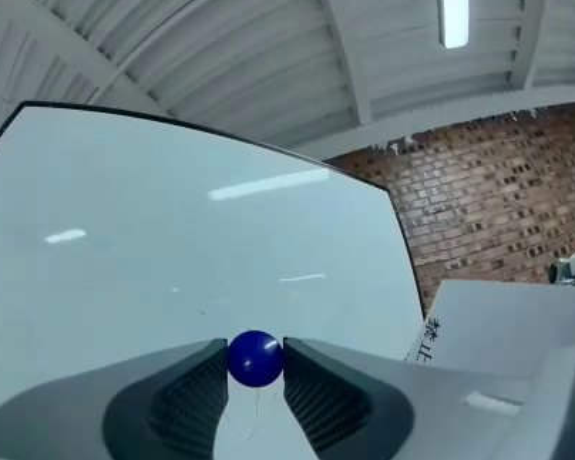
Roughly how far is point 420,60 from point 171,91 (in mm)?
1953

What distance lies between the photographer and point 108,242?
26.6 cm

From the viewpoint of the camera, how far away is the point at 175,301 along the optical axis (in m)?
0.292

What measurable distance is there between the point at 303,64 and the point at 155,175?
1.534 meters

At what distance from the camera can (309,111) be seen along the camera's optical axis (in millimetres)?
1721

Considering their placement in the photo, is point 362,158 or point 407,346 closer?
point 407,346

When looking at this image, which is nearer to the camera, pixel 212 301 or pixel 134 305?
pixel 134 305

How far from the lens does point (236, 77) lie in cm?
136.8

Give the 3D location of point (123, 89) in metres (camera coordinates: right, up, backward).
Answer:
(-1.150, 1.050, -1.114)

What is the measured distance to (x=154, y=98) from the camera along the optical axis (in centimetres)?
135.3

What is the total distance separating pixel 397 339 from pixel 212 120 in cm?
192.0

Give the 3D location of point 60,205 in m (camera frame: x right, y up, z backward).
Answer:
(-0.370, 0.043, -0.237)

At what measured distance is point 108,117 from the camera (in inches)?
13.23

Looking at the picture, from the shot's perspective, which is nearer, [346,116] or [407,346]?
[407,346]

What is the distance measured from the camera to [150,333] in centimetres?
25.3

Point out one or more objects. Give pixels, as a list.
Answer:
- sheet (496, 319)
- small blue ball magnet (254, 359)

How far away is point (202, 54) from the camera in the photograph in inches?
45.74

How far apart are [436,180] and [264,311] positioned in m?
1.458
